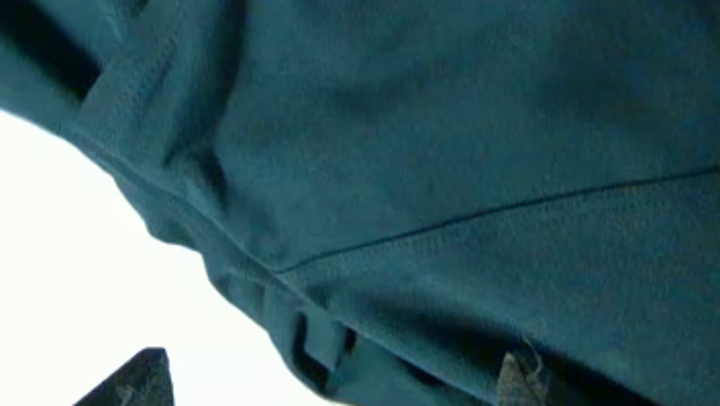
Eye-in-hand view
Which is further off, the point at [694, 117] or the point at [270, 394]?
the point at [270, 394]
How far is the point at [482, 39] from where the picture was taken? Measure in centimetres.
around 18.7 cm
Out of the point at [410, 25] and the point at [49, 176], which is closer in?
the point at [410, 25]
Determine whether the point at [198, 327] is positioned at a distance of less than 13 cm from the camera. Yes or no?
no
